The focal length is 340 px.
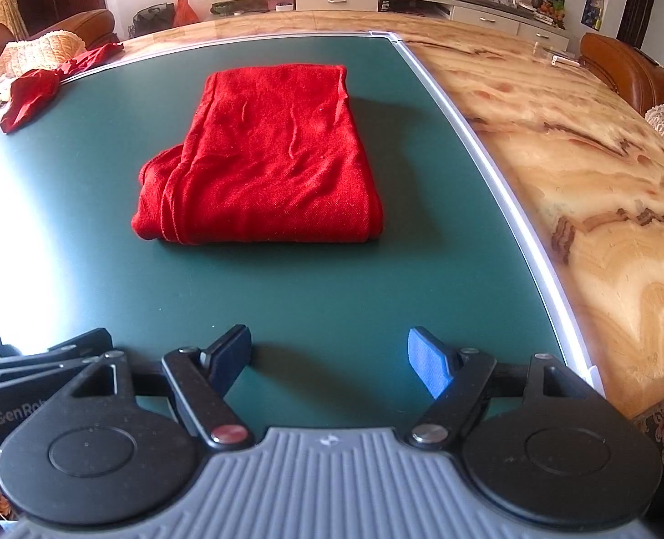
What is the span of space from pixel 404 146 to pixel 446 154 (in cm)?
3.6

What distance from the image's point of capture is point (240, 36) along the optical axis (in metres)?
0.455

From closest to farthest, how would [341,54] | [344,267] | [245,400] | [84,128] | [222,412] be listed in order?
[222,412], [245,400], [344,267], [84,128], [341,54]

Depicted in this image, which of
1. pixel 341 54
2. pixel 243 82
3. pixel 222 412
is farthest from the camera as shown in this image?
pixel 341 54

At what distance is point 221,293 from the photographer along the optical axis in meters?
0.181

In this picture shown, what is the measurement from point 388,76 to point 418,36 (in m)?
0.279

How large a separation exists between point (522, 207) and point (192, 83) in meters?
0.382

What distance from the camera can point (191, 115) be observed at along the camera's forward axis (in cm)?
29.6

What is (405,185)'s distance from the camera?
0.235 metres

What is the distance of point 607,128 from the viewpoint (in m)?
0.370

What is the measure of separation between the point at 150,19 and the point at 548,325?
2342mm

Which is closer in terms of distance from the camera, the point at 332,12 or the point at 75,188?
the point at 75,188

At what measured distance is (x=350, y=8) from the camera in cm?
149.2

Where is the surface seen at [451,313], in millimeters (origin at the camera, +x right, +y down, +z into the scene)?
(65, 24, 177)

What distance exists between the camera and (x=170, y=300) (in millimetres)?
178

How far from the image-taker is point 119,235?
20.5cm

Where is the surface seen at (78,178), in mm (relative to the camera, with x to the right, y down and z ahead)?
(-238, -83, 247)

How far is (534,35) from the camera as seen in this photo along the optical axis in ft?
4.956

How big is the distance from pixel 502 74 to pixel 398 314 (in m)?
0.476

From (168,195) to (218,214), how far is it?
0.106 feet

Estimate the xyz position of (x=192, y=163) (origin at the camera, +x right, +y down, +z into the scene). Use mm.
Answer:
(-88, -66, 195)

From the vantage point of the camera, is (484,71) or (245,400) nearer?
(245,400)

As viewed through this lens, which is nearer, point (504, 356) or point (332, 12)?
point (504, 356)
